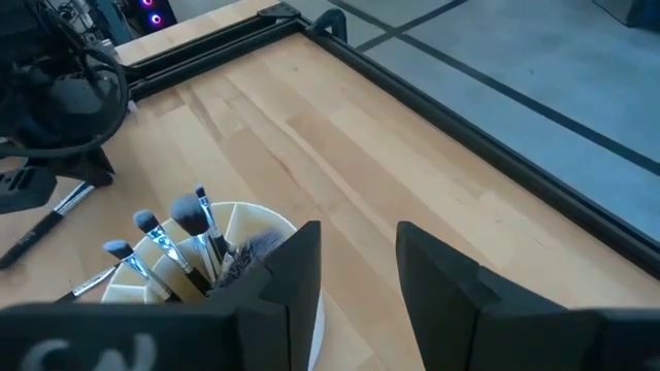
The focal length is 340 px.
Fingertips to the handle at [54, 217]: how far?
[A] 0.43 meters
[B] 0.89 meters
[A] 0.43 meters
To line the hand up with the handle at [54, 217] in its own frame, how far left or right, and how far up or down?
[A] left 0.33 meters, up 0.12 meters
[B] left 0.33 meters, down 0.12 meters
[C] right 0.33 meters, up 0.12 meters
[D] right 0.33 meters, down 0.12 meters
[B] left 0.33 meters, down 0.12 meters
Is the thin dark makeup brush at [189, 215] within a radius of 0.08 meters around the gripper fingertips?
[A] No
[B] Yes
[A] No
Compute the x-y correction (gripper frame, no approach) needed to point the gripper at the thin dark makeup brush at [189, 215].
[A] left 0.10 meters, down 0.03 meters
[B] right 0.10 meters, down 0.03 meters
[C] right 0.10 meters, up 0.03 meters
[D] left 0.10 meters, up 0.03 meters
[A] left 0.10 meters, down 0.03 meters
